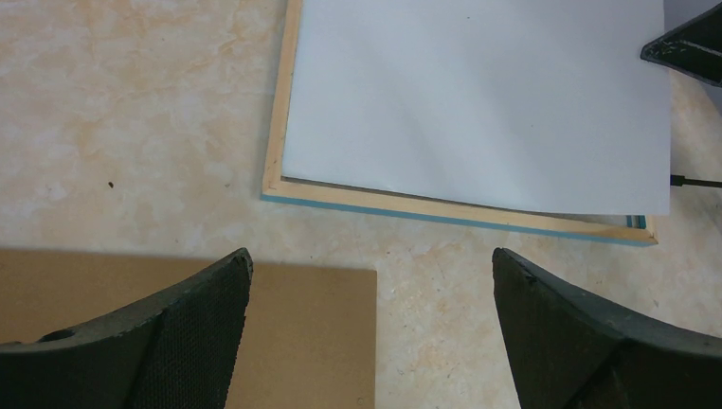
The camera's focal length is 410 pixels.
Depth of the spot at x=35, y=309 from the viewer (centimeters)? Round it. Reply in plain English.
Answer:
The z-distance from the camera to the spot at x=35, y=309 is 31 centimeters.
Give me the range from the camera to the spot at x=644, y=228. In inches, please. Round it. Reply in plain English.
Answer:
The distance between the lens and the spot at x=644, y=228 is 18 inches.
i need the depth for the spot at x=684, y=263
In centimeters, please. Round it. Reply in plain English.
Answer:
The range from the camera to the spot at x=684, y=263 is 47 centimeters.
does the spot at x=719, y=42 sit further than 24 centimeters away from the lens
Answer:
Yes.
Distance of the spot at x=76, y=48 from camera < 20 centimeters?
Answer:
No.
